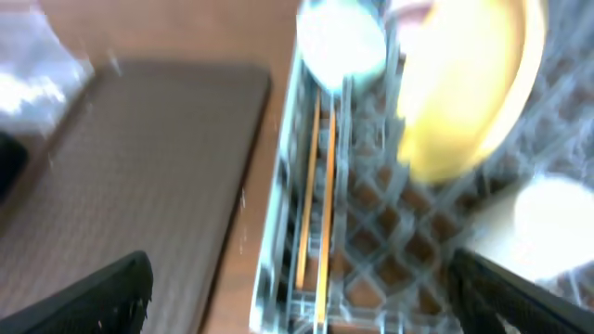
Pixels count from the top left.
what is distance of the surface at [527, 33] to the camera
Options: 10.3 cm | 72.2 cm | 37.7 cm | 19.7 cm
19.7 cm
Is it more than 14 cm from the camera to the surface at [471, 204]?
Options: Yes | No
Yes
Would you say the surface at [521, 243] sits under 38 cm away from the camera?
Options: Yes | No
Yes
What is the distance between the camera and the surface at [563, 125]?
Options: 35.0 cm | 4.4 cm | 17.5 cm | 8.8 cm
35.0 cm
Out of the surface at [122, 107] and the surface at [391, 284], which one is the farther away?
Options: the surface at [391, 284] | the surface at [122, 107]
the surface at [122, 107]
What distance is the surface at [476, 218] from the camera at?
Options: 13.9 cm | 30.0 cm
30.0 cm
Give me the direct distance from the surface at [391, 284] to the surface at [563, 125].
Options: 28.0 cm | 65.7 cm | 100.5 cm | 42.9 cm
28.0 cm
